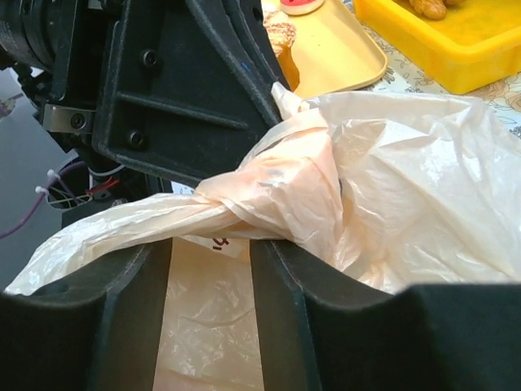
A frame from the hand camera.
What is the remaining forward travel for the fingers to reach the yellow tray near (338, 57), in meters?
0.334 m.
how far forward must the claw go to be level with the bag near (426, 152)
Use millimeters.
9 mm.
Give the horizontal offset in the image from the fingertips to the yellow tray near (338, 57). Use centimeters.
15.7 cm to the right.
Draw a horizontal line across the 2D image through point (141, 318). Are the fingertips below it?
No.
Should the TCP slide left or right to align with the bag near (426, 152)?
Right.
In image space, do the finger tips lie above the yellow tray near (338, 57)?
No.
